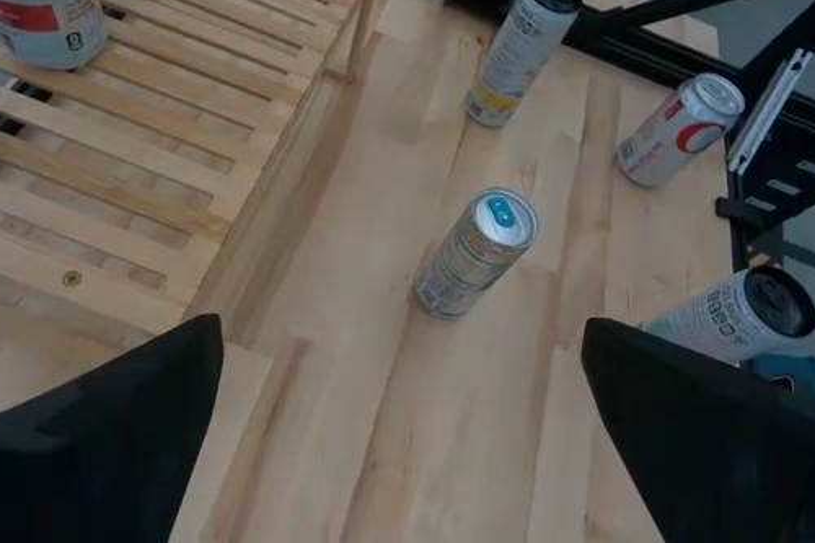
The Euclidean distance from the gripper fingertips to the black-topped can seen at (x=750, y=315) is 35.4 centimeters.
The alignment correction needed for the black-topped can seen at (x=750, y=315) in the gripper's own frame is 25.0 centimeters to the right and 10.6 centimeters down.
